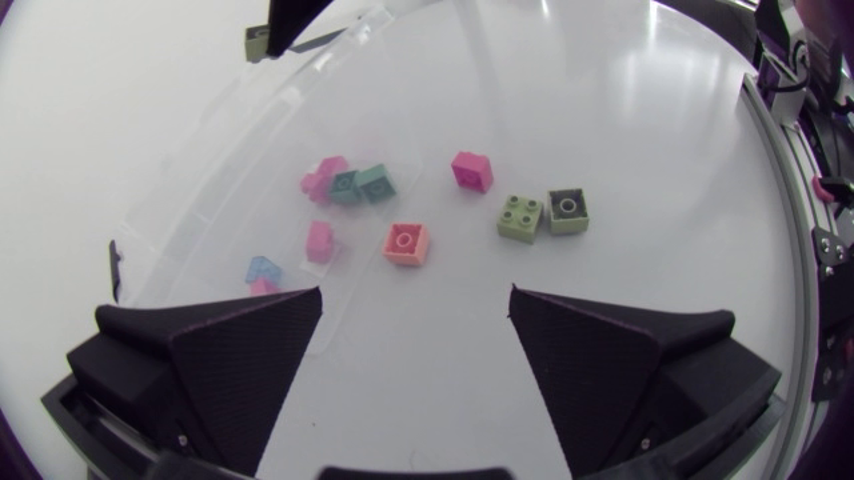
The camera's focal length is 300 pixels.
From this view, does the green brick @ column 521, row 214 appear wider than 0.06 m?
Answer: No
Which side of the teal brick @ column 375, row 184 is the green brick @ column 521, row 214 on in the image, left or right?
Answer: right
With respect to the teal brick @ column 375, row 184, what is the relative position of the pink brick @ column 473, row 168 along the camera's left/right, up/down and forward/back axes? In m, please.
Answer: 0.088 right, 0.013 up, 0.012 back
